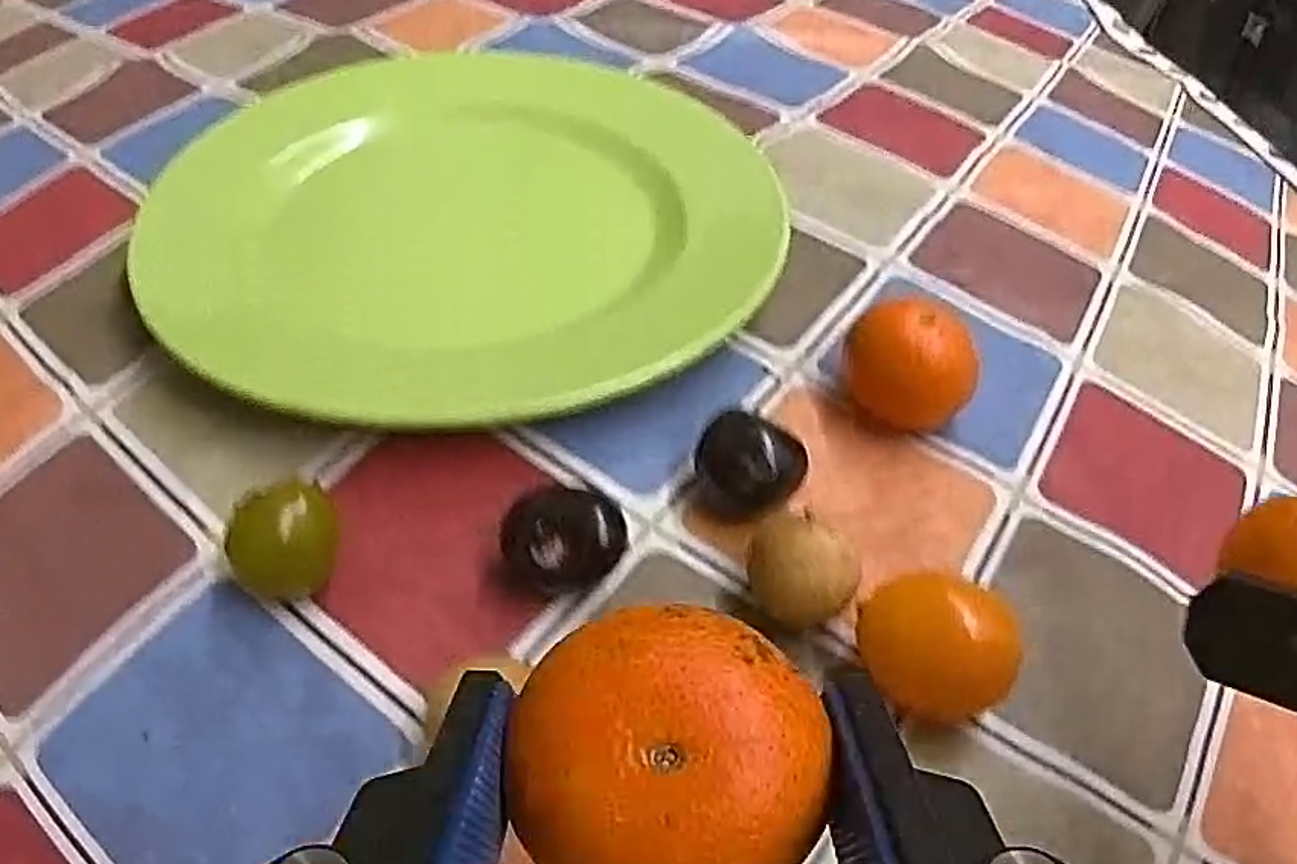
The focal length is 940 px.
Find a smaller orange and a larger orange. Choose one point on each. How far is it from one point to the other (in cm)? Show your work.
Smaller orange: pixel (909, 349), depth ≈ 25.0 cm
Larger orange: pixel (663, 741), depth ≈ 10.1 cm
Difference in the image plane ≈ 9.1 cm
Depth difference = 25.0 - 10.1 = 14.9 cm
Distance = √(difference in the image plane² + depth difference²) = √(9.1² + 14.9²) = 17.5 cm
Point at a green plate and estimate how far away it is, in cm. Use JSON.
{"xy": [418, 238], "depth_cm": 30.1}
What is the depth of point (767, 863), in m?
0.102
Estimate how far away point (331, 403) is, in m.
0.227
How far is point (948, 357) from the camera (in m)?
0.250
